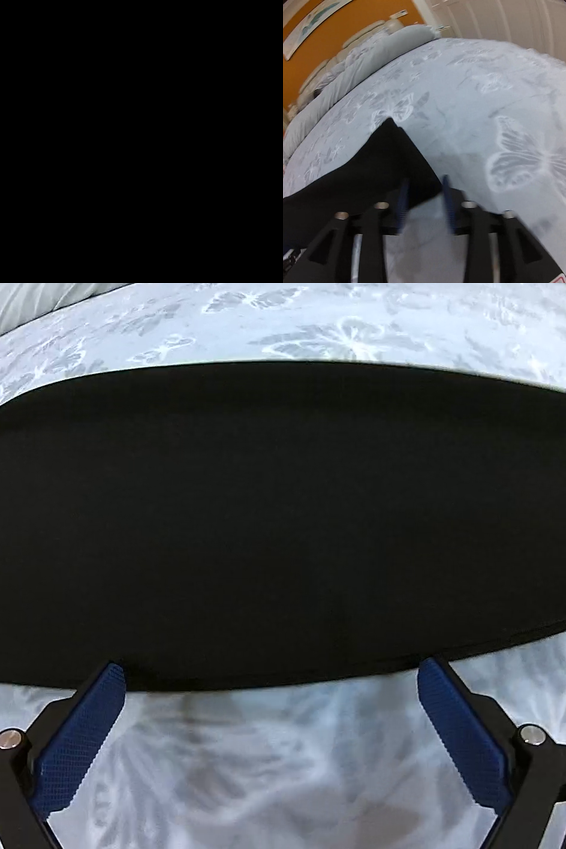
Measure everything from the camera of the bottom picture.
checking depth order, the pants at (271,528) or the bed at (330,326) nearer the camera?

pants

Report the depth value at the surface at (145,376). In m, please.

0.201

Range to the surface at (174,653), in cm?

13.6

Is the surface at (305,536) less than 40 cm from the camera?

Yep.

